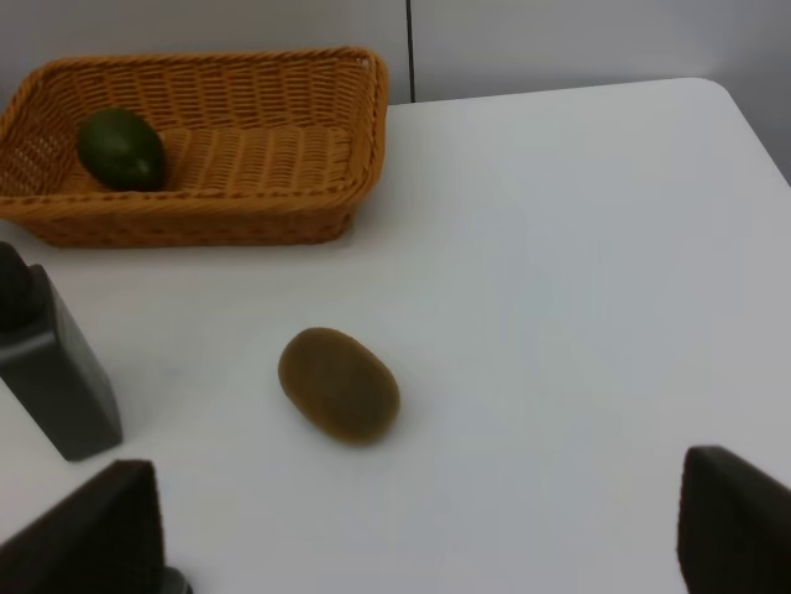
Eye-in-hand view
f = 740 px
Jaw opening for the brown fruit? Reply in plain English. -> Close to 5.4 cm.
